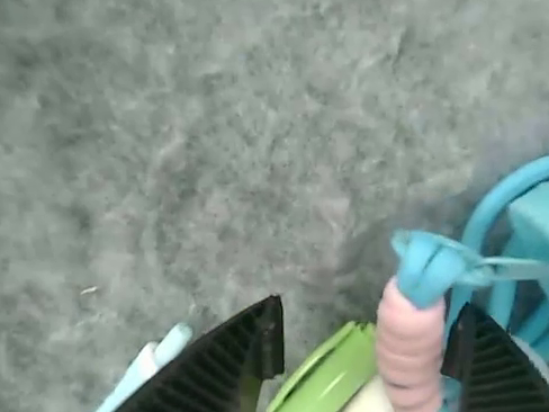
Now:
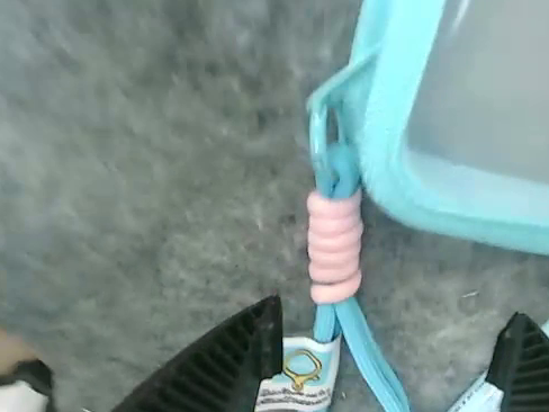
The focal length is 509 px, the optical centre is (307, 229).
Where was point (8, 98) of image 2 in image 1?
out of view
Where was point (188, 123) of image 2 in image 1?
out of view
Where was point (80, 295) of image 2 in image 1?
out of view
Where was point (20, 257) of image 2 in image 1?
out of view
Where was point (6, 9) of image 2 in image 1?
out of view
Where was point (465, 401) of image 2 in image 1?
out of view
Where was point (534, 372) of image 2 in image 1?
on the gripper
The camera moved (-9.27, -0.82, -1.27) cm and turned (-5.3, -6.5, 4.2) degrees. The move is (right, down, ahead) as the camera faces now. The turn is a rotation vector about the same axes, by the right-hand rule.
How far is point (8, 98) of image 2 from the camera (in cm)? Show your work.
Match in image 1: out of view, so can't triangulate
Estimated depth ≈ 14.2 cm
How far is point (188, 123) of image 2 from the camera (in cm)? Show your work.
Match in image 1: out of view, so can't triangulate
Estimated depth ≈ 14.5 cm
